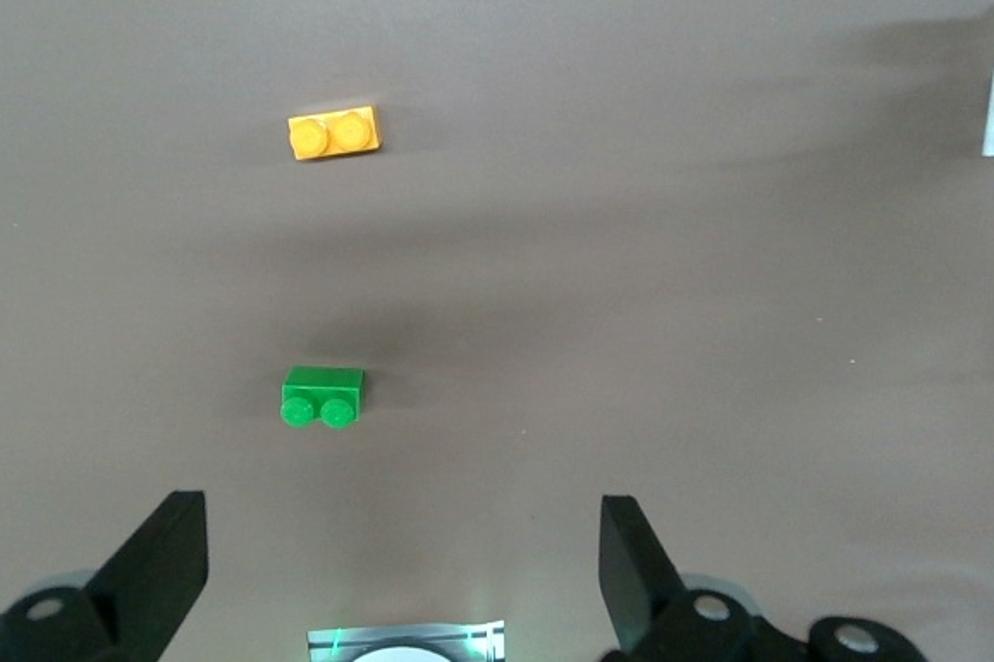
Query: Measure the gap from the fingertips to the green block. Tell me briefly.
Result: Around 38.6 cm to the green block.
